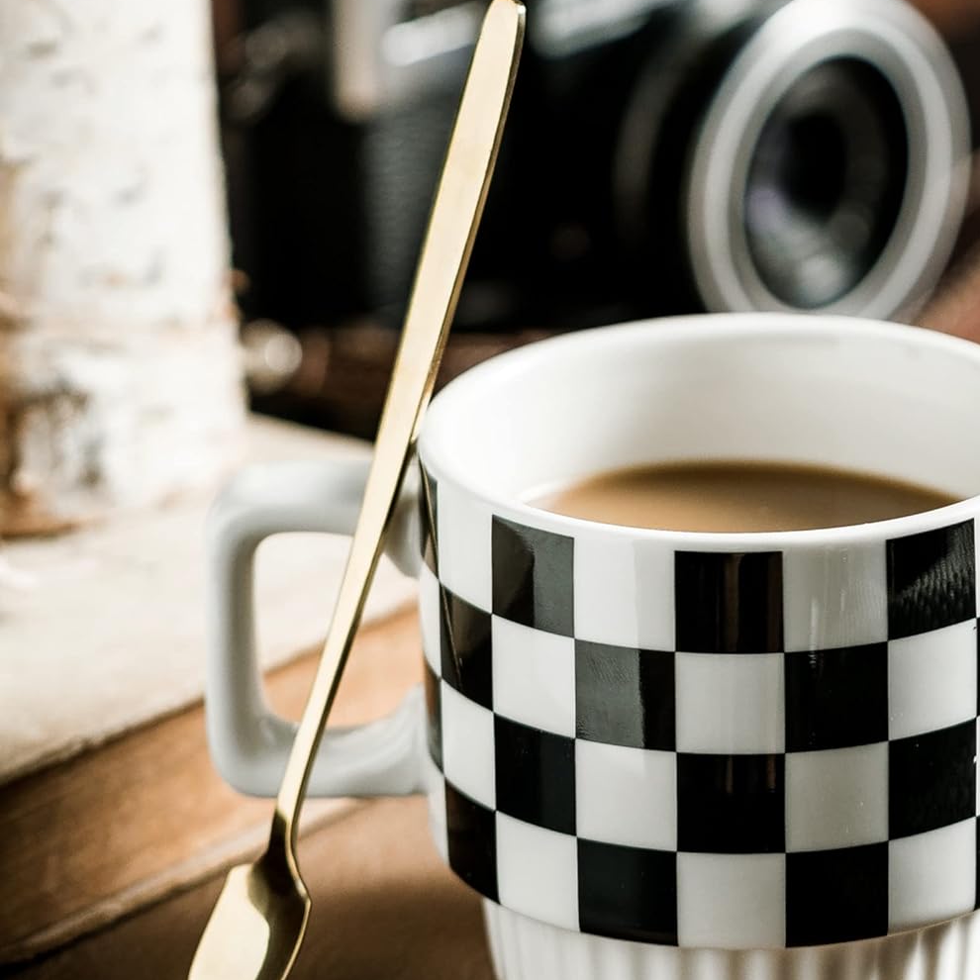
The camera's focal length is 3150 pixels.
Of the checkered coffee mug @ (719, 683) and the mug rim @ (747, 330), which is a longer way from the camera?
1. the mug rim
2. the checkered coffee mug
1

What's the spatial distance between the checkered coffee mug @ (719, 683) and the mug rim @ (747, 330)?
1. 73 millimetres
2. 112 millimetres
1

